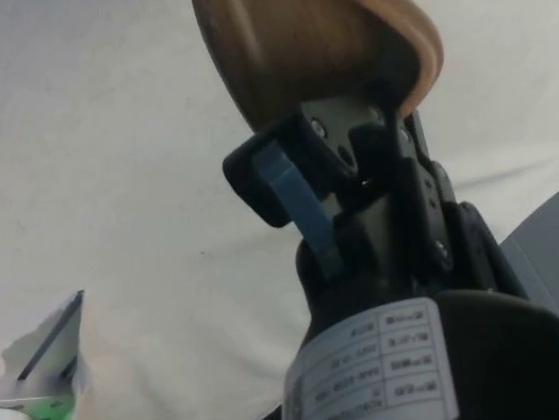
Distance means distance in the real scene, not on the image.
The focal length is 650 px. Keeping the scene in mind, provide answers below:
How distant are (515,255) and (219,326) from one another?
90.6 centimetres

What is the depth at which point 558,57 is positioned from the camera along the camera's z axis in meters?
0.491

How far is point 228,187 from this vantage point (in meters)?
0.495

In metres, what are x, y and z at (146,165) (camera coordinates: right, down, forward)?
(-0.091, -0.030, 0.446)

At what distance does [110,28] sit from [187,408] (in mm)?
619

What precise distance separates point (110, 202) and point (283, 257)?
0.198 m

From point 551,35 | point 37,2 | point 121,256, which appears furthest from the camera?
point 121,256

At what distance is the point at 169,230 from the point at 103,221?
56mm

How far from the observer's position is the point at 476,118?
0.524 meters

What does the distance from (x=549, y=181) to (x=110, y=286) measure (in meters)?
0.434

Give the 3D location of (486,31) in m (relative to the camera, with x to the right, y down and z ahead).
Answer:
(0.142, -0.122, 0.442)

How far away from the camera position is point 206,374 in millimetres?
781

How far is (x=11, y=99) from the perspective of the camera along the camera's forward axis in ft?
1.204

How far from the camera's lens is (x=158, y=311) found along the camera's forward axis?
618 millimetres

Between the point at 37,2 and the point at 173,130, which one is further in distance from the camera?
the point at 173,130

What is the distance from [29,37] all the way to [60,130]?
0.071 metres

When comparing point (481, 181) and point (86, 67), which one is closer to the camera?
point (86, 67)

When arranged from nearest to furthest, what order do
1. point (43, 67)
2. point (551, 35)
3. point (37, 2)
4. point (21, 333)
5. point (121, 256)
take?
point (37, 2) → point (43, 67) → point (551, 35) → point (121, 256) → point (21, 333)

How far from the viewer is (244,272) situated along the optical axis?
610 mm

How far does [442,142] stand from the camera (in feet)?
1.758

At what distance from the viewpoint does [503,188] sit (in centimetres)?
62.9

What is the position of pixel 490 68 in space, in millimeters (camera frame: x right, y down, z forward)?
(156, -104, 476)
